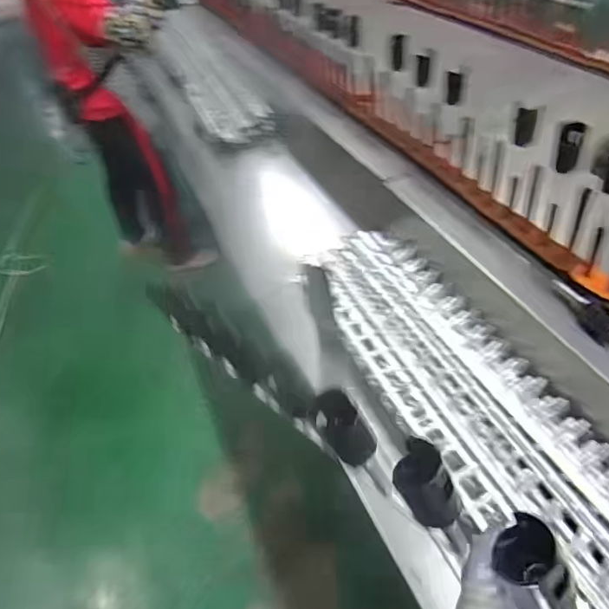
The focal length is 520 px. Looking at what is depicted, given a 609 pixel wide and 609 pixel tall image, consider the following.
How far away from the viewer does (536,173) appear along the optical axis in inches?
33.86

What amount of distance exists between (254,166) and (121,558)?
1.309 m

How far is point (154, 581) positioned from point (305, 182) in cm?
133.6

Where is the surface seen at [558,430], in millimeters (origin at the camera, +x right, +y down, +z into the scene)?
(391, 194, 796)

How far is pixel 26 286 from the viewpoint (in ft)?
7.626

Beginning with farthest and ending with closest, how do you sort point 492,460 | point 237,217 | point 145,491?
point 237,217 → point 145,491 → point 492,460

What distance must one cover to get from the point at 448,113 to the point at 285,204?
2.787ft

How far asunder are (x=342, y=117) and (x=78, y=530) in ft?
4.736

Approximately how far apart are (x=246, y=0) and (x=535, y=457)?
2001 millimetres

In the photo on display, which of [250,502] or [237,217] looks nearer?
[250,502]

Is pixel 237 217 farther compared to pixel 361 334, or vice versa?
pixel 237 217

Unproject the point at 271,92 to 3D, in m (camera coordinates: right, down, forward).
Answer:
(-0.120, -0.775, 1.882)

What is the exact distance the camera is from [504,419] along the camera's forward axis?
0.830m

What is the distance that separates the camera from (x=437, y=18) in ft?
5.028

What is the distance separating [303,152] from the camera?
1719 millimetres

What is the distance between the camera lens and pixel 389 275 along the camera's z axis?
44.18 inches

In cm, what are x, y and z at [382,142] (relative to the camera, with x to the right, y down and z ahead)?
(19.9, -41.4, 131.8)

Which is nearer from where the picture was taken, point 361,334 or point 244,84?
point 361,334

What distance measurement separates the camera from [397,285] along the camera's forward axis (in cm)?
109.3

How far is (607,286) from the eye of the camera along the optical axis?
809 mm

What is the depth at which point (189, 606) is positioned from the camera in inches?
59.02

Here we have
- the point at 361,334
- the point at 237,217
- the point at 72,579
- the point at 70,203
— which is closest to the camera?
the point at 361,334

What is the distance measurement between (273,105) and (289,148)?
20.5cm
